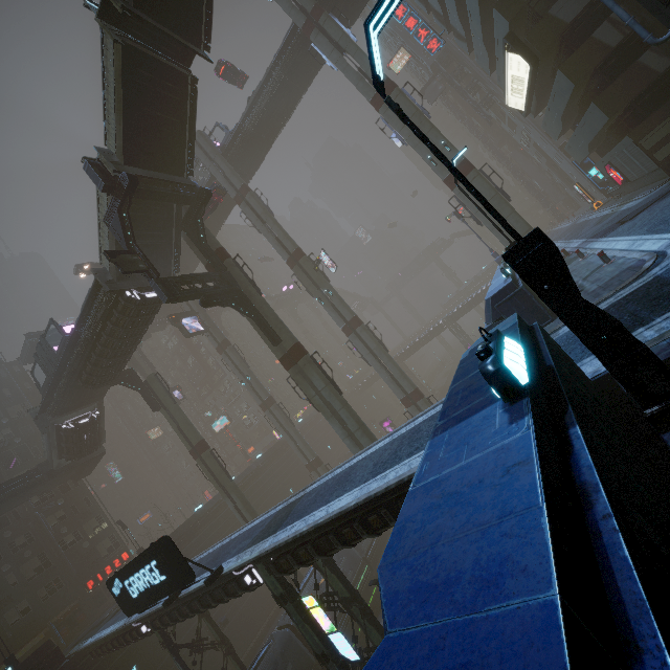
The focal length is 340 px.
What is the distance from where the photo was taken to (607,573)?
5.14 feet

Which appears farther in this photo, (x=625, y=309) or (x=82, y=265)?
(x=82, y=265)

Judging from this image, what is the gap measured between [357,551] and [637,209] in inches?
1354

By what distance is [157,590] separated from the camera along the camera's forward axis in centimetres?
1411

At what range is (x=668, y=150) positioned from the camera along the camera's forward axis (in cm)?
1992

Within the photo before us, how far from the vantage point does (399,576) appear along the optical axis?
2006 millimetres

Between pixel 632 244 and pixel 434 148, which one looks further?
pixel 632 244

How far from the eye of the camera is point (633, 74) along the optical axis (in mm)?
19781

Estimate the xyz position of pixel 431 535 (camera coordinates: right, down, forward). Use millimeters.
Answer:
(615, 1274, 2129)

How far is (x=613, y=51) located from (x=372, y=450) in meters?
27.5

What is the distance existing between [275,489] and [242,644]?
16797 mm

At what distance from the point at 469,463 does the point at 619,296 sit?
9921 millimetres

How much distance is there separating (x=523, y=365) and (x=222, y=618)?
41364 mm

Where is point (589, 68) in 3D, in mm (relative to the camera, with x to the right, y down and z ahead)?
(15647, -16354, 20562)

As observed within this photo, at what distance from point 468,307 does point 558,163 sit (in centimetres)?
2427

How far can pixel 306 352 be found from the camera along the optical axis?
23297 mm

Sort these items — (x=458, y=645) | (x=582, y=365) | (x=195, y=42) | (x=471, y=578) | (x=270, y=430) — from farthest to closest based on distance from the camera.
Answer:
(x=270, y=430) → (x=195, y=42) → (x=582, y=365) → (x=471, y=578) → (x=458, y=645)

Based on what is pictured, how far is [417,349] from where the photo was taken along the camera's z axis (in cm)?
6638

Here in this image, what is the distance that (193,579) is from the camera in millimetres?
12586

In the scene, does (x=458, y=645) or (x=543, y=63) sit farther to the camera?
(x=543, y=63)

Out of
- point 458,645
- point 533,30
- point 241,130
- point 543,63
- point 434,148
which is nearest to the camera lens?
point 458,645

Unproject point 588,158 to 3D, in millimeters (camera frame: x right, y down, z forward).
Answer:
(27068, -18808, 35719)

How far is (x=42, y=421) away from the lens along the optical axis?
98.2ft
